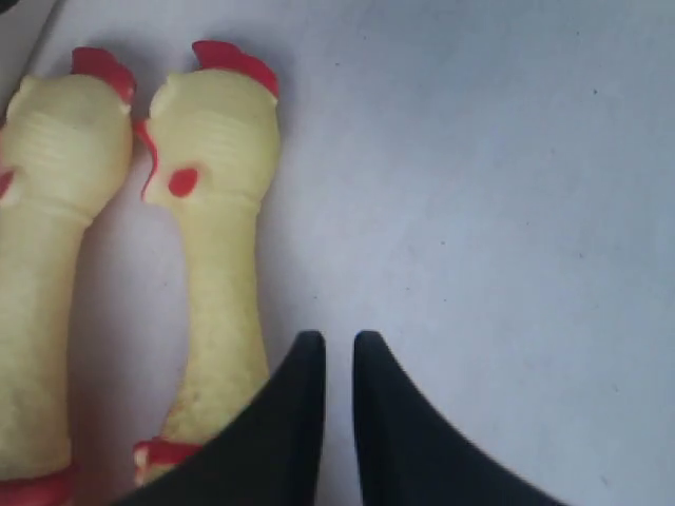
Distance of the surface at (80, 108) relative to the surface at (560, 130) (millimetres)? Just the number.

204

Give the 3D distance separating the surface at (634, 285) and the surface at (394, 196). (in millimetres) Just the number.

116

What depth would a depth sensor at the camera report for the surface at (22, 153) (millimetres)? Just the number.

183

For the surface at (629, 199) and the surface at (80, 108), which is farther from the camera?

surface at (629, 199)

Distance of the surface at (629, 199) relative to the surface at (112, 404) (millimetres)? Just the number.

242

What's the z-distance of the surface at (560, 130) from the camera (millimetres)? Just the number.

244

